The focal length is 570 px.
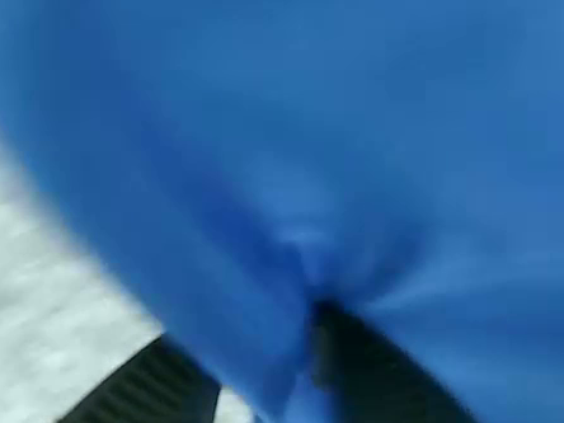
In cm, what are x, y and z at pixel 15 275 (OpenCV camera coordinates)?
(-4.6, 1.1, 10.0)

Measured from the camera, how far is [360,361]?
10.4 centimetres

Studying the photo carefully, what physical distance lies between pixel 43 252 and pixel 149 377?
28mm

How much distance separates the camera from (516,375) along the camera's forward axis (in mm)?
127

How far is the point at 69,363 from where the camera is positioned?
11.3 centimetres

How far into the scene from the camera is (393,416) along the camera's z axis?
0.090 m

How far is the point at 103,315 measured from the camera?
10.8cm

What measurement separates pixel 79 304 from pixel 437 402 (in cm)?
6.5

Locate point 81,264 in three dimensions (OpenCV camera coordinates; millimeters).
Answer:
(-35, 9, 101)

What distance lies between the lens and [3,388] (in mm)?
114

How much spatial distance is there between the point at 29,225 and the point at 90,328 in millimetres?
25

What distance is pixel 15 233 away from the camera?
96 millimetres

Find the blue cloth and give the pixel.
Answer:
(384,98)

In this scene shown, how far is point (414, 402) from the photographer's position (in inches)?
3.67

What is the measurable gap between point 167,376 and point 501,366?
0.073 m
